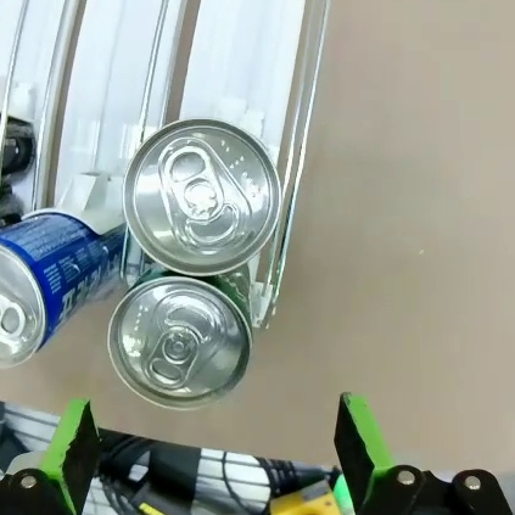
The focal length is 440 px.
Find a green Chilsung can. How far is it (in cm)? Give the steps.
Location: (179, 335)
Edge pixels: (108, 340), (251, 336)
Apparent size = √((251 - 108)² + (340 - 336)²) = 143 px
Real size ≈ 5.0 cm
Depth = focal length · real size / apparent size = 440 · 5.0 / 143 = 15.4 cm
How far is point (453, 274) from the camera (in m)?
0.288
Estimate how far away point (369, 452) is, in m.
0.116
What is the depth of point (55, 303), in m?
0.161
